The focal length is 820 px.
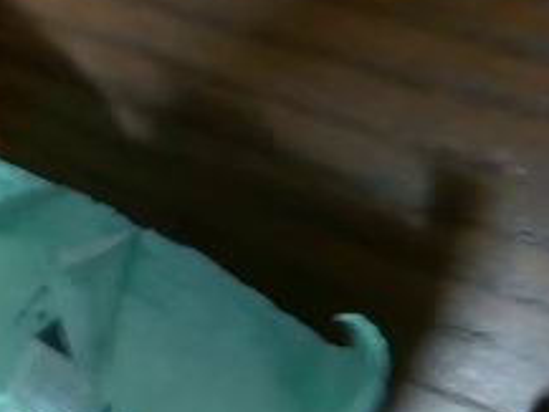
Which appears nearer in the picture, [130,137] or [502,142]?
[502,142]

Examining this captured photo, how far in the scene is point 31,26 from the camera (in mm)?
116

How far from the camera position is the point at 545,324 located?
9.7cm

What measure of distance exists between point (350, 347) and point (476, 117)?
1.28 inches

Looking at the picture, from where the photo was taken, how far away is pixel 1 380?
9.6 cm

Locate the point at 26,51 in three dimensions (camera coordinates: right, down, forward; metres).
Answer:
(-0.037, -0.023, 0.118)

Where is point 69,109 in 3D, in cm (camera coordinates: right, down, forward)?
(-3.0, -1.4, 11.8)

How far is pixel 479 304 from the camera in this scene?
100 millimetres

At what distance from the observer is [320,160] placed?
0.103 m

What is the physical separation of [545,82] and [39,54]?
67mm

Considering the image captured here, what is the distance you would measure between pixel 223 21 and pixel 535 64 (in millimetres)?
36

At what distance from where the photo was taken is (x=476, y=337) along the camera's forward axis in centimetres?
10.1

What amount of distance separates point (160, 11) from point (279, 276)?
0.125 ft

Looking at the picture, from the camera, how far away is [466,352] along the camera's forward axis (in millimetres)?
102

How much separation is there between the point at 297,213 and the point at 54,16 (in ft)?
0.145

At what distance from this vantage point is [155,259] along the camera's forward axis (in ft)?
0.351

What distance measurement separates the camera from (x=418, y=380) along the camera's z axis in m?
0.106

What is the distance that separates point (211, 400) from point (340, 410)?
0.050ft

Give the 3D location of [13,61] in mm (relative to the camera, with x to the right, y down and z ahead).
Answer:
(-39, -22, 120)
